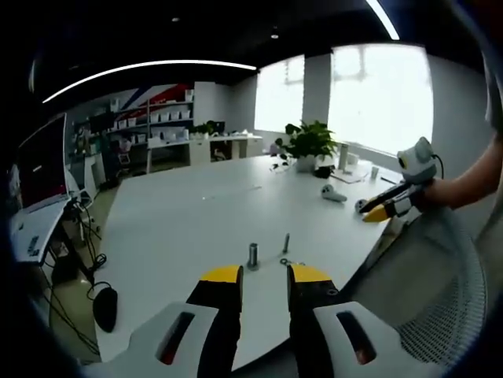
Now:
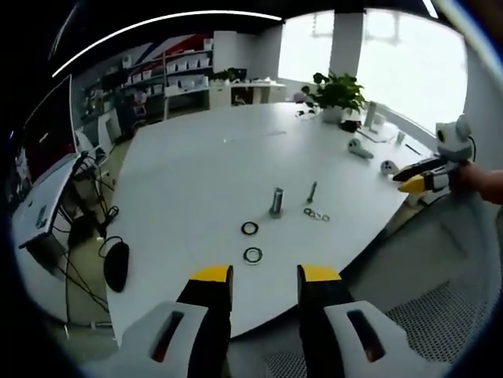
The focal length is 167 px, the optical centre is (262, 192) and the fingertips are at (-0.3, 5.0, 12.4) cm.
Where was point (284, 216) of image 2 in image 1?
[261, 267]
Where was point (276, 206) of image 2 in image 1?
[252, 259]
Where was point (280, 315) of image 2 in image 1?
[273, 350]
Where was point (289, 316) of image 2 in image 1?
[281, 350]
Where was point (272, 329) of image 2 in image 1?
[264, 366]
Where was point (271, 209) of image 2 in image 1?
[249, 263]
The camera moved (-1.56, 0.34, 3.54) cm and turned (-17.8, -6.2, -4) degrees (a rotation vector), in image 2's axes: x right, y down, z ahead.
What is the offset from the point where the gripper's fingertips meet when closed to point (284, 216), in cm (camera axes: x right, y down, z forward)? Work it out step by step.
Same point in image 1: (261, 267)
Lens distortion: small
With the camera's turn undone = (261, 267) rotated by (17.8, 6.2, 4) degrees = (275, 211)
Disparity in x = 275 − 284 = -9 px, too small to triangulate
Estimated depth ≈ 36.8 cm
Right of the camera ≈ 4.7 cm
Down from the camera ≈ 5.2 cm
Offset = (right, down, depth) − fingertips = (4.7, 5.2, 36.8) − (-0.3, 5.0, 12.4) = (5.0, 0.2, 24.4) cm
Between the fingers? no
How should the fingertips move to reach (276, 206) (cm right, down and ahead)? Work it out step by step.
Same point in image 1: (252, 259)
Lens distortion: small
With the camera's turn undone = (252, 259) rotated by (17.8, 6.2, 4) degrees = (268, 204)
Disparity in x = 268 − 276 = -8 px, too small to triangulate
Estimated depth ≈ 34.8 cm
Right of the camera = (x − centre x) × depth / focal length = (276 − 262) × 34.8 / 167 = 2.9 cm
Down from the camera = (y − centre y) × depth / focal length = (206 − 192) × 34.8 / 167 = 2.9 cm
Offset = (right, down, depth) − fingertips = (2.9, 2.9, 34.8) − (-0.3, 5.0, 12.4) = (3.2, -2.1, 22.4) cm
Between the fingers? no
